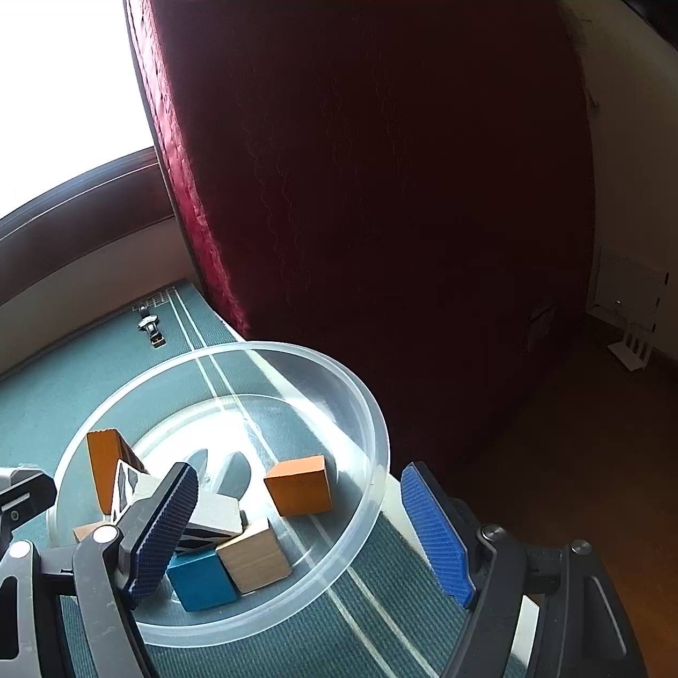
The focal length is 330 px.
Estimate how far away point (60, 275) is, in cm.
46.7
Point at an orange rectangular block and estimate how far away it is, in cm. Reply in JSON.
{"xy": [107, 446], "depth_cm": 19.3}
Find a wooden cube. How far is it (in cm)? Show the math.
Pixel: (298, 486)
Edges: (269, 492), (328, 482)
Size in pixels = sqrt((328 - 269)**2 + (492 - 482)**2) = 60 px
Real size ~ 3.0 cm
Depth = focal length * real size / size in pixels = 330 * 3.0 / 60 = 16.5 cm
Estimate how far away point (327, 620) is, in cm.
12.6
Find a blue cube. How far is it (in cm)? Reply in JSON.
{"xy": [202, 585], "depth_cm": 13.6}
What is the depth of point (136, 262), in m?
0.531
